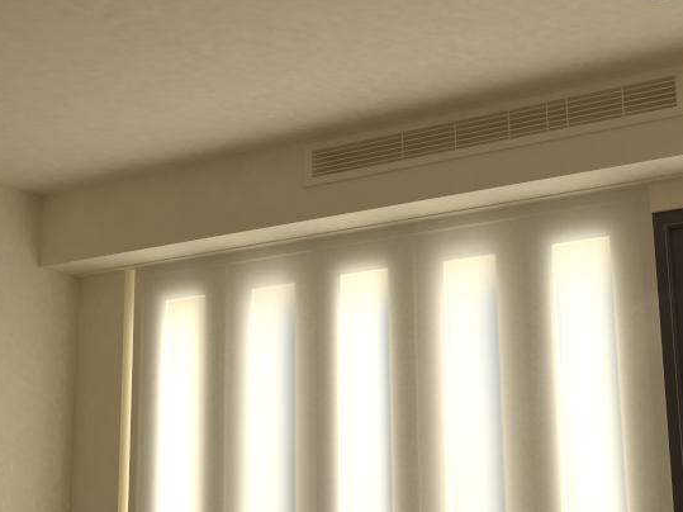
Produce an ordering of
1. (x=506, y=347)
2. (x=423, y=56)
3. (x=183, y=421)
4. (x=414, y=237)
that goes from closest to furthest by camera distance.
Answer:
(x=423, y=56) < (x=506, y=347) < (x=414, y=237) < (x=183, y=421)

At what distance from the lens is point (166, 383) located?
5948mm

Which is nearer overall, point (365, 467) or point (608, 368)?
point (608, 368)

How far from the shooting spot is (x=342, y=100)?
491cm

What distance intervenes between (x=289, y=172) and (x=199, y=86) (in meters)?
0.82

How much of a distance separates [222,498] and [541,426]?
5.70 ft

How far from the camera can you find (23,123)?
5.17 metres

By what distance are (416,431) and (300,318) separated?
2.83 ft

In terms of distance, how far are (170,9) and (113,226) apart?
7.04ft

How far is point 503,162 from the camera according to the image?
482 cm

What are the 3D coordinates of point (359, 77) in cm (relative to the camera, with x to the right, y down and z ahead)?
(7, -74, 466)

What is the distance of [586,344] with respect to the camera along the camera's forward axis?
475cm

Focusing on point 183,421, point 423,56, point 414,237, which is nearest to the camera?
point 423,56

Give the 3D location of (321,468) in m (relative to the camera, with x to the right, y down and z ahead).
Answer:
(-0.10, 1.01, 5.34)

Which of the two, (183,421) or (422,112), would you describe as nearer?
(422,112)

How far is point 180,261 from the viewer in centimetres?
606

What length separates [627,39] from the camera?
14.1 ft

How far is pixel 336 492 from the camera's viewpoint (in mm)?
5271

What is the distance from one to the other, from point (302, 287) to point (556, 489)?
165cm

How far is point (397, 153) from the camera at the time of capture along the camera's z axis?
537 cm

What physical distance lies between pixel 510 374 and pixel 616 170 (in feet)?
3.32

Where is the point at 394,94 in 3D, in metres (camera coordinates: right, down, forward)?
(0.23, -0.69, 4.84)

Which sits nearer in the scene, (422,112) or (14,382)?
(422,112)
